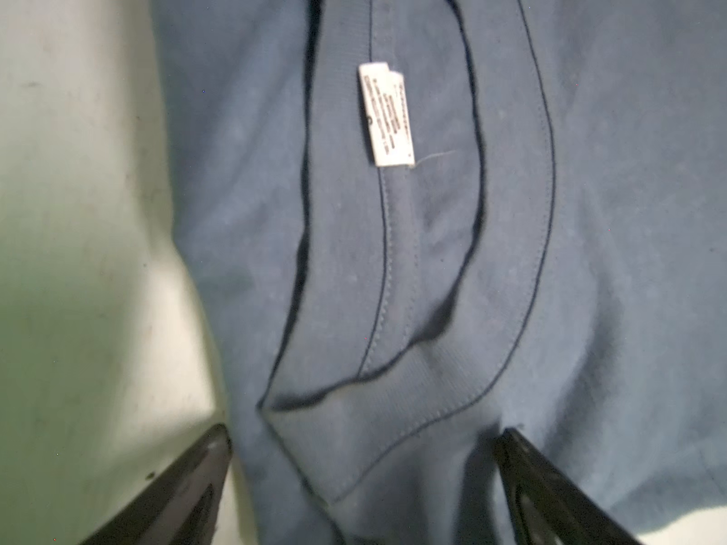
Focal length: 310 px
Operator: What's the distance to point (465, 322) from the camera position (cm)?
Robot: approx. 9 cm
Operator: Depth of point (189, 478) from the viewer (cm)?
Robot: approx. 7 cm
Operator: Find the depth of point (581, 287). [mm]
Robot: approx. 99 mm
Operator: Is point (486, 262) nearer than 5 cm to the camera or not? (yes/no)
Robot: no
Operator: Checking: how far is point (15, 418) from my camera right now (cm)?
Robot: approx. 8 cm
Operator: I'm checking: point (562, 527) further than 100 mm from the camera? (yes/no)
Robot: no
